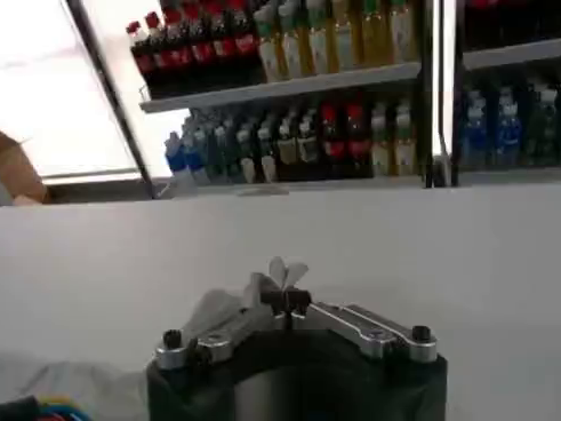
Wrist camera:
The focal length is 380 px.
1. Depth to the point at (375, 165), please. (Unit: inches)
45.2 in.
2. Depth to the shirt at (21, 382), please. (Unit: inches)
10.7 in.
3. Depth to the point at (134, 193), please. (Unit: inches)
96.1 in.
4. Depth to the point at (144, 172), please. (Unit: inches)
52.3 in.
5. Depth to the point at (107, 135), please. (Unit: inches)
88.6 in.
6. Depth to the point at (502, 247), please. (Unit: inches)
11.2 in.
